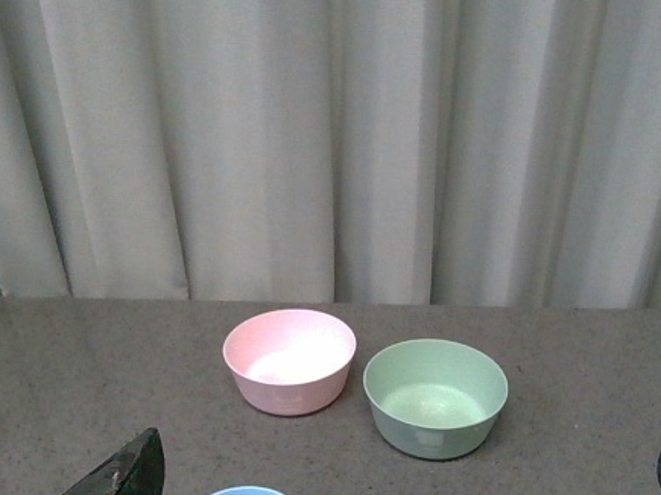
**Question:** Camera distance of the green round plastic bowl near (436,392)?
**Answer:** 54.9 cm.

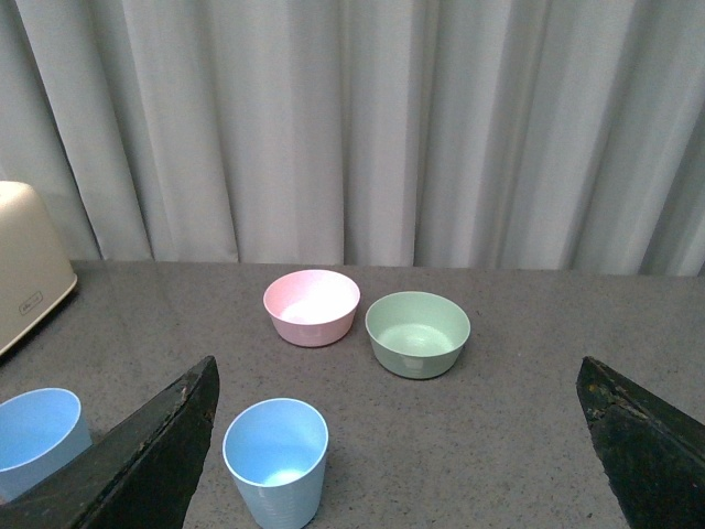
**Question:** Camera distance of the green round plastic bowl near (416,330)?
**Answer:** 55.1 cm.

